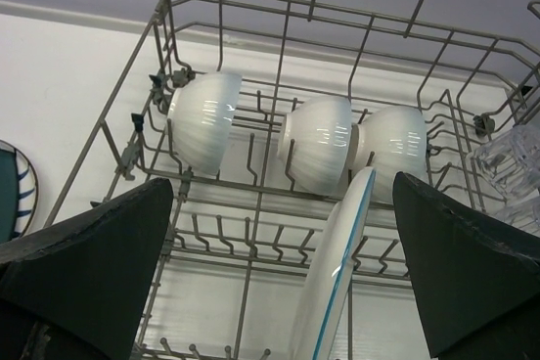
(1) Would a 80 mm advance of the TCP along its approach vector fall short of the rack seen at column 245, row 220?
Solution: Yes
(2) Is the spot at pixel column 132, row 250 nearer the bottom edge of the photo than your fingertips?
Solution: Yes
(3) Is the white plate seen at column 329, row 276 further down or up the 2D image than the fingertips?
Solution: Down
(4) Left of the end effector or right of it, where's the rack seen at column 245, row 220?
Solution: Left
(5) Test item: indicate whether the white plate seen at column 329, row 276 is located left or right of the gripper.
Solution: Right
